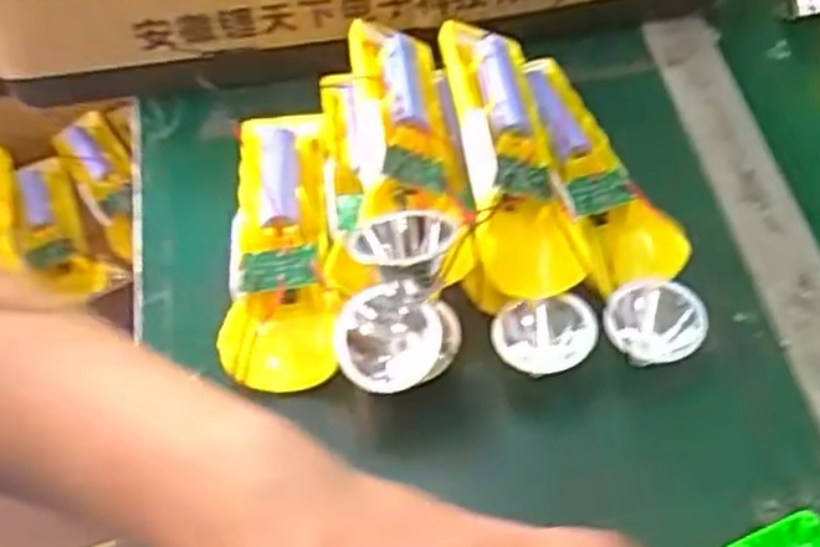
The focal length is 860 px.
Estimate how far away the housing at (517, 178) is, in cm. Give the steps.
Edge pixels: (479, 28), (537, 377)
Real size: about 17.1 cm
Size in pixels = sqrt((537 - 479)^2 + (377 - 28)^2) = 354 px
Distance from the camera = focal length * real size / size in pixels = 860 * 17.1 / 354 = 41.5 cm
